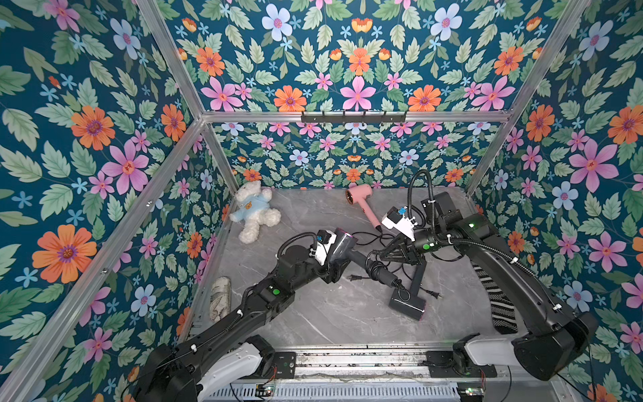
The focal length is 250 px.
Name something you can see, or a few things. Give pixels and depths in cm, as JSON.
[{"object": "white teddy bear blue shirt", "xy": [253, 200], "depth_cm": 106.7}]
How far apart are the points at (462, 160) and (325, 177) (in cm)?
64.7
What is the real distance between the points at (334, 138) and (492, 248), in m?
0.770
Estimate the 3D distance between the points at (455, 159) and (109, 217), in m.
1.248
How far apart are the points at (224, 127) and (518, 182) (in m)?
1.169
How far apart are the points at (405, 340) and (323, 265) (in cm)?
39.9
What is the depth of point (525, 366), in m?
0.456
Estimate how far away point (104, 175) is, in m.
0.592
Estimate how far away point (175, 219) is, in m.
0.850
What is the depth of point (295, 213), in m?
1.136
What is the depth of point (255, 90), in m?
0.880
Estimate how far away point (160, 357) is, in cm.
41.2
